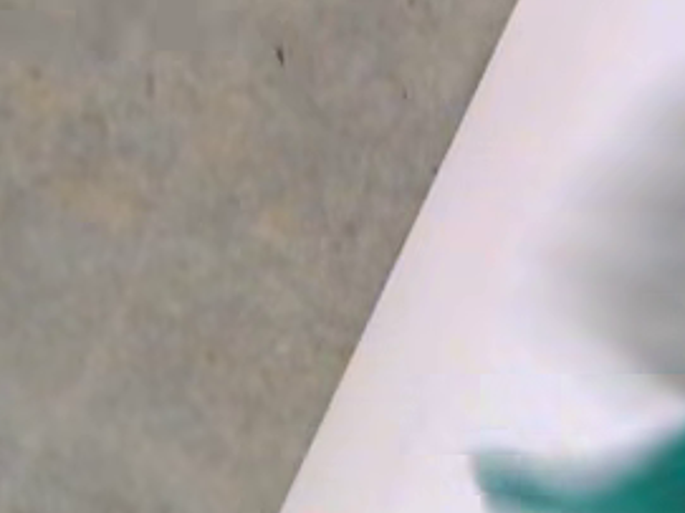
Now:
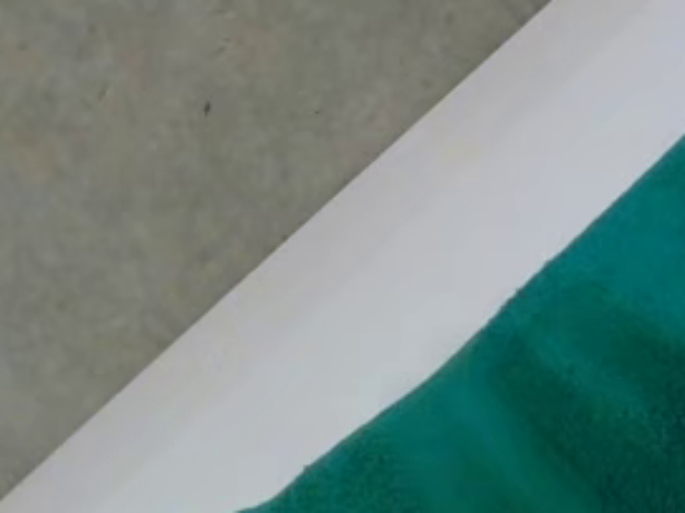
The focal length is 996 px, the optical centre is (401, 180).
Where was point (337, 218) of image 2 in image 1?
[491, 116]
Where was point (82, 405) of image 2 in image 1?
[284, 459]
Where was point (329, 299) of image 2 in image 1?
[536, 211]
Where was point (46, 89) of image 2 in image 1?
[84, 110]
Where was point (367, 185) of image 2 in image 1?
[510, 63]
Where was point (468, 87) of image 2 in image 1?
out of view
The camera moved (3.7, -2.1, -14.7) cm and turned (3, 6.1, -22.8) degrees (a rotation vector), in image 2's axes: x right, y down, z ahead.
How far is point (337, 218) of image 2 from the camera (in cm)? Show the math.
Same point in image 1: (491, 116)
Lens distortion: small
Without the rotation = (491, 116) rotated by (-3, -6.1, 22.8) degrees = (395, 186)
Parallax in x = 395 - 337 = 58 px
Pixels from centre = 395 - 401 = -6 px
Depth = (focal length * move right - pixels from centre * move ahead) / parallax = (996 * 3.7 - (-6) * (-14.7)) / 58 = (3685.2 - 88.2) / 58 = 3597 / 58 = 62.0 cm
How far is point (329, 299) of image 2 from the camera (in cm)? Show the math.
Same point in image 1: (536, 211)
Lens distortion: small
Without the rotation = (536, 211) rotated by (-3, -6.1, 22.8) degrees = (400, 291)
Parallax in x = 400 - 329 = 71 px
Pixels from centre = 400 - 401 = -1 px
Depth = (focal length * move right - pixels from centre * move ahead) / parallax = (996 * 3.7 - (-1) * (-14.7)) / 71 = (3685.2 - 14.7) / 71 = 3670.5 / 71 = 51.7 cm
